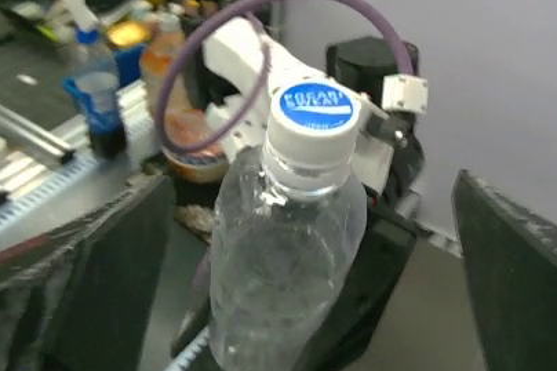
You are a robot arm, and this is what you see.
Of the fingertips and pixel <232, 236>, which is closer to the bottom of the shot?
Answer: Pixel <232, 236> is closer to the bottom edge than the fingertips.
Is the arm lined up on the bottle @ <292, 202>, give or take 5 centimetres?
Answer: yes
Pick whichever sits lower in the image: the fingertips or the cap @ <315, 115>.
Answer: In the image, the fingertips appear lower than the cap @ <315, 115>.
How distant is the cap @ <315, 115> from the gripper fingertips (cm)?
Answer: The distance from the fingertips to the cap @ <315, 115> is 3.0 centimetres.
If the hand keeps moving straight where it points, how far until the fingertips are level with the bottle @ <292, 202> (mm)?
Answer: The fingertips would come level with the bottle @ <292, 202> after a forward move of 18 millimetres.
